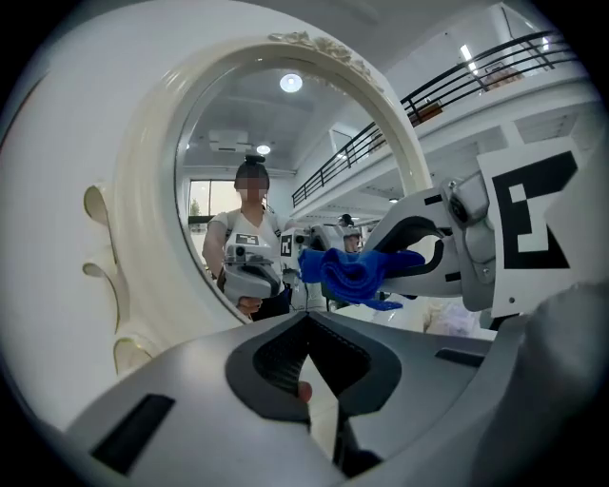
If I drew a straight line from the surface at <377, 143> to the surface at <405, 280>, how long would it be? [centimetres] ~363.3 centimeters
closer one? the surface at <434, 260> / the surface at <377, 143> the surface at <434, 260>
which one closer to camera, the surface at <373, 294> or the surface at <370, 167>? the surface at <373, 294>
